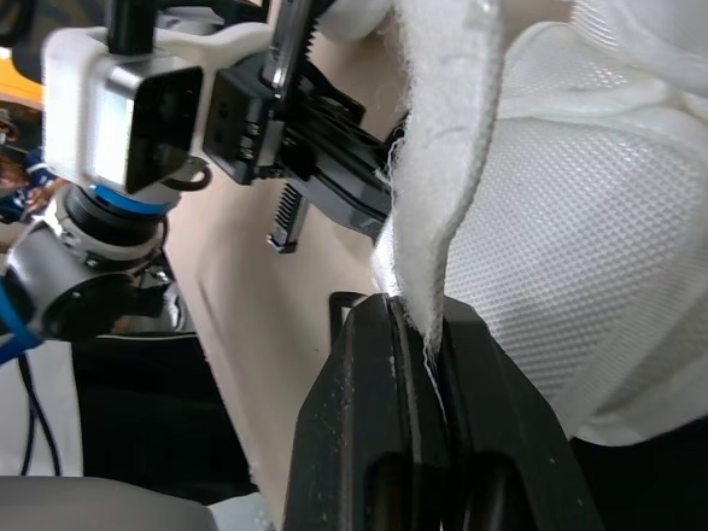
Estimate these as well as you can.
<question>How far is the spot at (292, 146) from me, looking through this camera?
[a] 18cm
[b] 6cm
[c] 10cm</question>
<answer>a</answer>
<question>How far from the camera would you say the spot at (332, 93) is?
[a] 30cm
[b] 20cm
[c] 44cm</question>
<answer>b</answer>
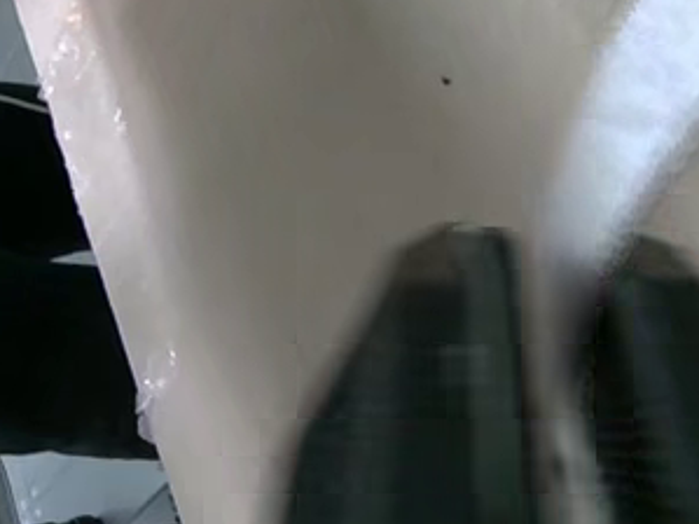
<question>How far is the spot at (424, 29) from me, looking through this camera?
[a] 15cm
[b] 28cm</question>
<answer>a</answer>
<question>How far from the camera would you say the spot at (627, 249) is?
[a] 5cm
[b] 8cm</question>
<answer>b</answer>
